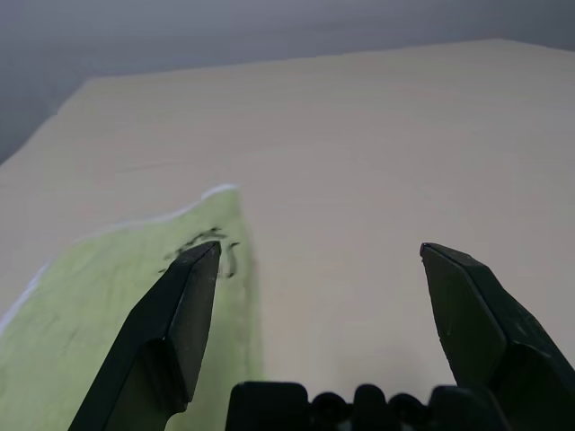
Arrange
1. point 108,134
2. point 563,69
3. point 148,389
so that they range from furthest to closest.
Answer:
point 563,69 → point 108,134 → point 148,389

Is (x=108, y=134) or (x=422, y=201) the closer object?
(x=422, y=201)

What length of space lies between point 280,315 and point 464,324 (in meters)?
0.15

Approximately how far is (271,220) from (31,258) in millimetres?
201

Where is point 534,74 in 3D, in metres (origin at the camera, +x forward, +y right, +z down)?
(0.719, 0.507, -0.301)

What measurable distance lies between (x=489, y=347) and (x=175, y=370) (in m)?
0.07

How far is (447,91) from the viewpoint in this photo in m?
0.64

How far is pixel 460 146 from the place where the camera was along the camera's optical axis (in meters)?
0.44

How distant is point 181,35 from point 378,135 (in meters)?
0.64

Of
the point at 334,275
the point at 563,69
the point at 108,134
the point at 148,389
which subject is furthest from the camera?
the point at 563,69

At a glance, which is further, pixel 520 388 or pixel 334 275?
pixel 334 275

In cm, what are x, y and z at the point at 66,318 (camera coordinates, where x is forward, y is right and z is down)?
(18.3, -11.6, 5.1)

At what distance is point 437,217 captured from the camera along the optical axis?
1.021ft

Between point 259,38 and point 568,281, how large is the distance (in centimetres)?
86.0

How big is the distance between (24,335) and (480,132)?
1.713 ft

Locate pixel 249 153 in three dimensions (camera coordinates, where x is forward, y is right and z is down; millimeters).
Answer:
(447, -48, -83)

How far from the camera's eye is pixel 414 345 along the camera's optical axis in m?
0.21

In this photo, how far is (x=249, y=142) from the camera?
1.579 feet

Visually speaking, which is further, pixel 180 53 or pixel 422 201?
pixel 180 53

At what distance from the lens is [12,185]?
405mm

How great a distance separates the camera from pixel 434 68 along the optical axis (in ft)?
2.58

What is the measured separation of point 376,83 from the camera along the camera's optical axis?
70.6cm

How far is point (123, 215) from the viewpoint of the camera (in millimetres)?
338
